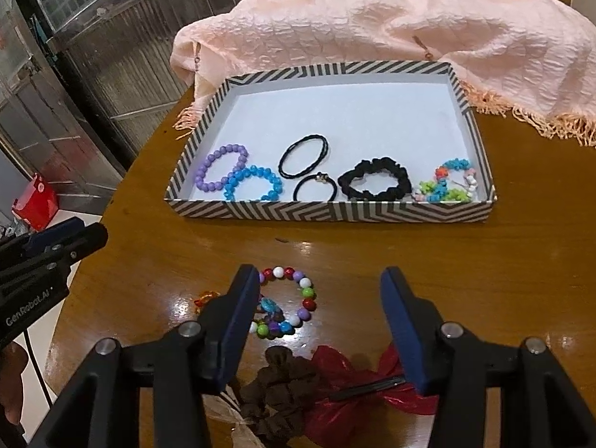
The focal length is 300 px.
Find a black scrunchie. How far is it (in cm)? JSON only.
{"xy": [393, 194], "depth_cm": 26.6}
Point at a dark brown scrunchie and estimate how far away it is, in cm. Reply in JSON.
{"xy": [275, 400], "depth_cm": 16.5}
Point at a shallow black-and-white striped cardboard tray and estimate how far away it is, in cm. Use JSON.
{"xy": [275, 211], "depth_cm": 27.5}
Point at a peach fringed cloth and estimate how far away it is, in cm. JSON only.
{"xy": [521, 52], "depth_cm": 27.9}
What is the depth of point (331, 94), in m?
0.392
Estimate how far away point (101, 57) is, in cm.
81.2
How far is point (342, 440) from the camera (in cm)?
15.7
